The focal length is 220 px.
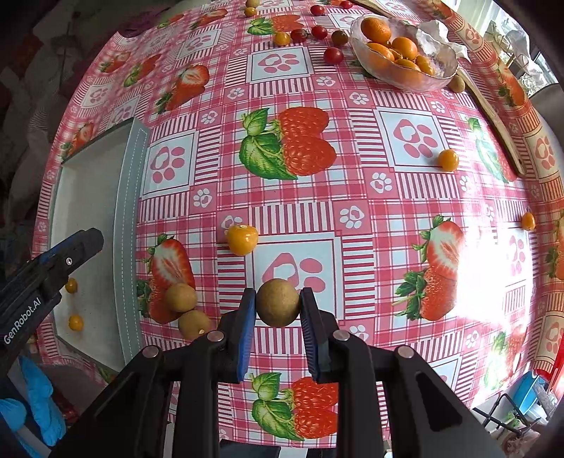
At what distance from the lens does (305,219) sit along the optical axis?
16.8 cm

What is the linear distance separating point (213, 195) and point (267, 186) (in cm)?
5.0

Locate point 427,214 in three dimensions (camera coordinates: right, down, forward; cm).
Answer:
(12.6, -2.2, 15.0)

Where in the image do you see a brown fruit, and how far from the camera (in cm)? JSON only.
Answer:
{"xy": [277, 302], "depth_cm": 10.3}

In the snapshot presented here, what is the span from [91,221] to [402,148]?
36.9cm

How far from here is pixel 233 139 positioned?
7.39 inches

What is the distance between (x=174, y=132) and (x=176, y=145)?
0.020 metres

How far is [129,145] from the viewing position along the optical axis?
0.176 m

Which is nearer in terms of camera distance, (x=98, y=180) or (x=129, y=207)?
(x=129, y=207)

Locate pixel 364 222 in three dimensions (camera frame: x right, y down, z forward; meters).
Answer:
(0.068, -0.014, 0.159)

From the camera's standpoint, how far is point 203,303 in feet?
0.579

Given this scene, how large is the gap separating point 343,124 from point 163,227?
19.5 cm

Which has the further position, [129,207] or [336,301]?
[129,207]

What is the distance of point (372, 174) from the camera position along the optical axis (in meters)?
0.161

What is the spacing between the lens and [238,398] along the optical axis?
161 millimetres

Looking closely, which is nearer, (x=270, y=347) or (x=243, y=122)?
(x=270, y=347)

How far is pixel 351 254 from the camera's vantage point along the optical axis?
159mm

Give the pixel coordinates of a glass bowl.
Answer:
(437, 75)

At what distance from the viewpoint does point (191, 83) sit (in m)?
0.210
